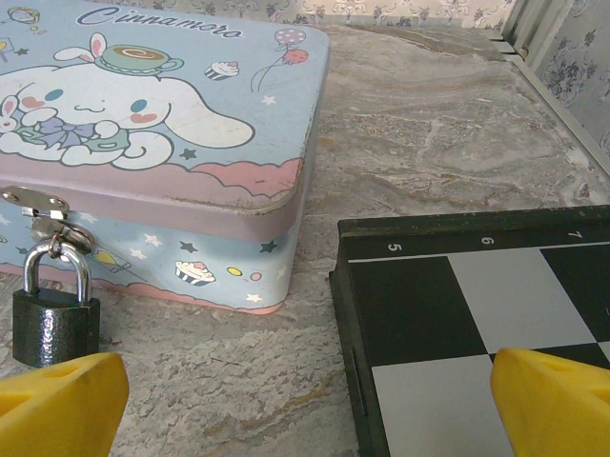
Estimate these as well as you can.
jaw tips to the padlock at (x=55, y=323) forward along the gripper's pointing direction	0.041 m
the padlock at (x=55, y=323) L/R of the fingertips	left
